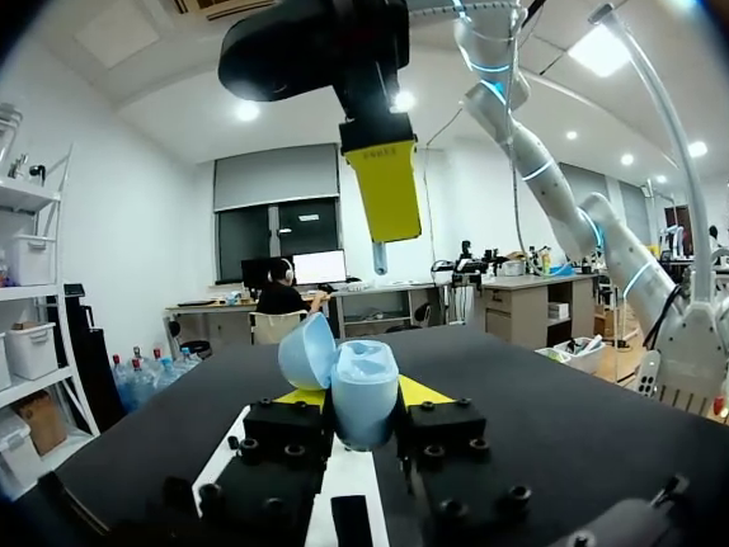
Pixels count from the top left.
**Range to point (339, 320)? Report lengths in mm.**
Depth: 2462 mm.

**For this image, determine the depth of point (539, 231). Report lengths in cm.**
284.6 cm, roughly.

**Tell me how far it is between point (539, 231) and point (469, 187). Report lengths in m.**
It comes to 1.103 m.

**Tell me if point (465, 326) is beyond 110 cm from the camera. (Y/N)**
N

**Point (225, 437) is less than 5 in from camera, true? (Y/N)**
N

